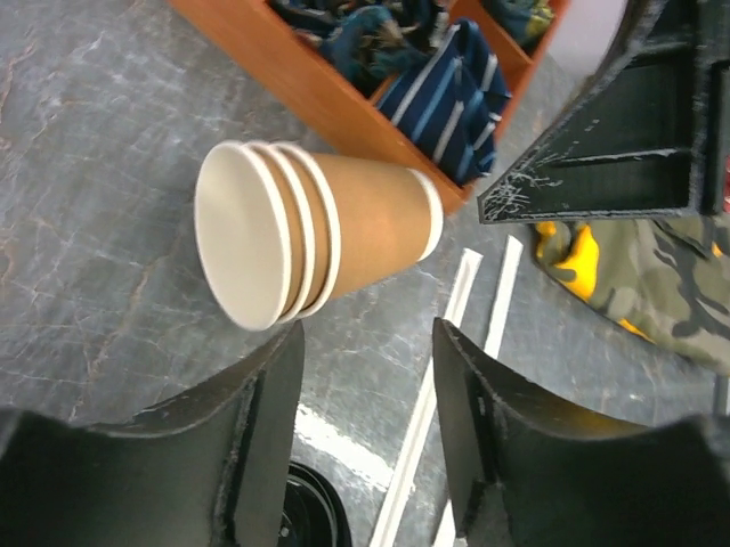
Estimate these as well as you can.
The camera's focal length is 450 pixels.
the kraft cup at pixel <242, 225> forward offset from the fingertips along the tool axis: 5.8 centimeters
sideways offset of the kraft cup at pixel <242, 225> from fingertips: left: 5.4 centimeters
